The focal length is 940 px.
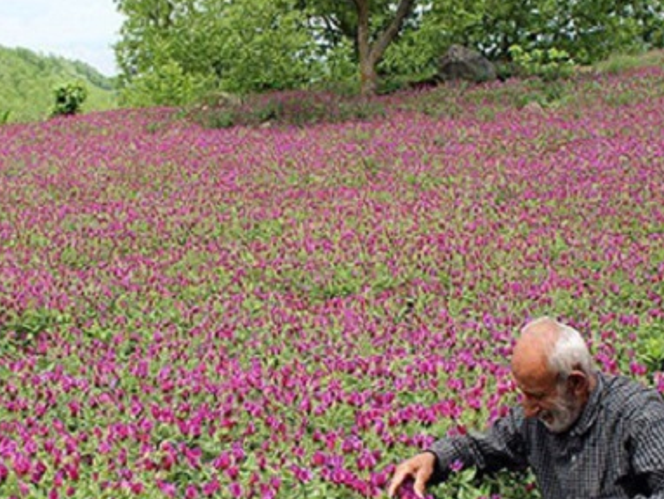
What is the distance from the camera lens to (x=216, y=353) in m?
5.71

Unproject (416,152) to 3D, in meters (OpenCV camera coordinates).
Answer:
(1.23, -1.42, 13.78)

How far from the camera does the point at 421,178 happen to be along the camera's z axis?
11.9m

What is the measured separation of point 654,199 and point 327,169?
4.80m

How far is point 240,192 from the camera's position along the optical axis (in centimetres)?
1178

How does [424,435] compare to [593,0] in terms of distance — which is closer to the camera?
[424,435]

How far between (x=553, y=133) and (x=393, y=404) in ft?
33.9

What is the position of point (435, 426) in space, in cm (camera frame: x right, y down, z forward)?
(48, 82, 437)

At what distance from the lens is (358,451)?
416 centimetres

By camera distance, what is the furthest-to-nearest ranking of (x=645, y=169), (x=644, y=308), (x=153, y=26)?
(x=153, y=26) → (x=645, y=169) → (x=644, y=308)

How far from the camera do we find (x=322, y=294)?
7577 millimetres

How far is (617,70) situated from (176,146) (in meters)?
13.2

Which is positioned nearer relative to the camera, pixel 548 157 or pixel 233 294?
pixel 233 294

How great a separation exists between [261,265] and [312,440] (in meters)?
3.95

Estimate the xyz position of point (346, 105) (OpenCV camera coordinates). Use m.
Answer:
(0.31, -2.98, 19.54)

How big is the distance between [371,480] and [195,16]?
150 feet

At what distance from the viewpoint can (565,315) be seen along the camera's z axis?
6322mm

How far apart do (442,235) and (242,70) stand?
16.4m

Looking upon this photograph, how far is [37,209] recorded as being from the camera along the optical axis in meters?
11.2

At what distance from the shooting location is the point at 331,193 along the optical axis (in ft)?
37.5

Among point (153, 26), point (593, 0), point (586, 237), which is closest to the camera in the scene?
point (586, 237)

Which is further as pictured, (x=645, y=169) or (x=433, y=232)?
(x=645, y=169)

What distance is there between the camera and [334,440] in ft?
13.9
